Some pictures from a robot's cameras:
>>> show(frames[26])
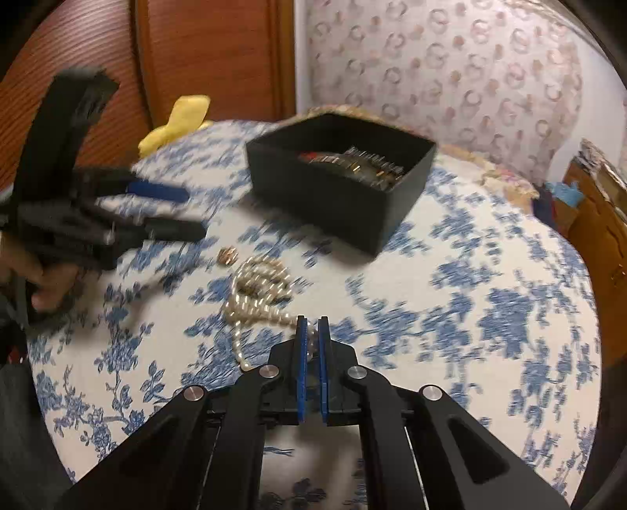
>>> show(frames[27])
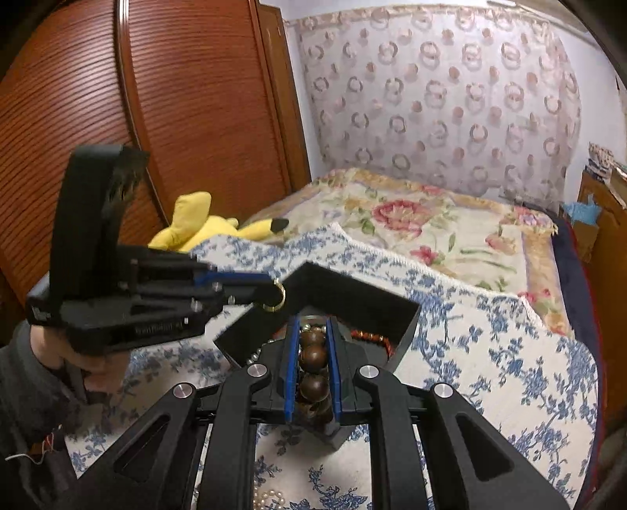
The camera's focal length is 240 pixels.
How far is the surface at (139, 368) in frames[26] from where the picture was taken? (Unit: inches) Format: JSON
{"answer_in": 4.5}
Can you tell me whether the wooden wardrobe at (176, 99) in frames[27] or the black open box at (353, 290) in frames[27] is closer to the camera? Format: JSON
{"answer": "black open box"}
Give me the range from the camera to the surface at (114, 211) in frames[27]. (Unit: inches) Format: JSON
{"answer_in": 3.9}
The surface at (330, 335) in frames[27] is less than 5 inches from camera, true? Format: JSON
{"answer": true}
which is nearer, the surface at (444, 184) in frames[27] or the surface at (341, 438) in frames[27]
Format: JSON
{"answer": "surface at (341, 438) in frames[27]"}
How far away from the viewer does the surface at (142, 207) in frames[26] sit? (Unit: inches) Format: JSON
{"answer_in": 8.8}
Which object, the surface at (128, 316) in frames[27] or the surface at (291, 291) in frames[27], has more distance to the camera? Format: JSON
{"answer": "surface at (291, 291) in frames[27]"}
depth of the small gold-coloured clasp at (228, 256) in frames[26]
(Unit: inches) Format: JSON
{"answer_in": 6.6}
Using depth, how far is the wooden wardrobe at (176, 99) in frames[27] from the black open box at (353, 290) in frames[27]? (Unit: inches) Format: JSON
{"answer_in": 37.5}
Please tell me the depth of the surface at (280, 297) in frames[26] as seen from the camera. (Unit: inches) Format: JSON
{"answer_in": 5.8}
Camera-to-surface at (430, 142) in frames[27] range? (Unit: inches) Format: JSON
{"answer_in": 59.8}
